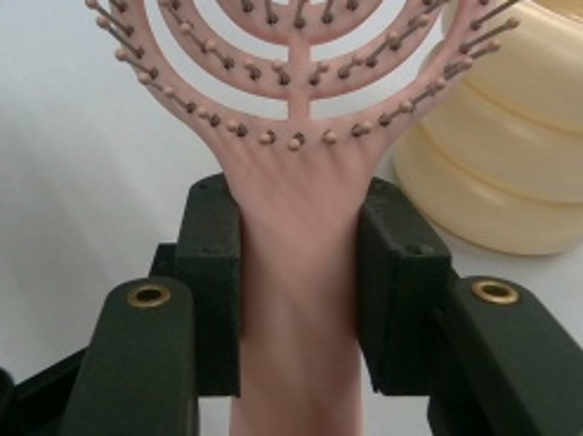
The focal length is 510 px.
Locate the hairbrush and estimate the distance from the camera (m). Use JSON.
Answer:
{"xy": [291, 123], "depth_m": 0.092}

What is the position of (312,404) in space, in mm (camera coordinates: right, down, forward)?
(4, 34, 94)

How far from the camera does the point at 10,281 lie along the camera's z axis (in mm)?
183

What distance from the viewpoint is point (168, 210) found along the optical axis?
0.221 m

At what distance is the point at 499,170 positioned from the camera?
7.96 inches

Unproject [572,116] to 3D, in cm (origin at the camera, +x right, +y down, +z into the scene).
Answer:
(9.4, -3.4, 18.0)

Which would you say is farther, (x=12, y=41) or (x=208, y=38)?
(x=12, y=41)

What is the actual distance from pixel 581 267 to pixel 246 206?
0.204m

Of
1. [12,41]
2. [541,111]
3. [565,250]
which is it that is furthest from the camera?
[12,41]

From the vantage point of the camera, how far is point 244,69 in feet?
0.296

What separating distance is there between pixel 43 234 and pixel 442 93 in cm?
17.0

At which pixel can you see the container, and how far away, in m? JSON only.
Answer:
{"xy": [570, 97], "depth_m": 0.175}

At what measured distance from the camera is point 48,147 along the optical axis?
0.237 metres

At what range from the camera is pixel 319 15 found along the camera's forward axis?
0.089 m

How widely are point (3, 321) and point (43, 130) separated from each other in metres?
0.109

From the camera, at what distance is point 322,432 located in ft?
0.313

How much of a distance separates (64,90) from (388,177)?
177mm

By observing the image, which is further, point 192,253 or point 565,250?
point 565,250

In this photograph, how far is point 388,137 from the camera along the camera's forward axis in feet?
0.311
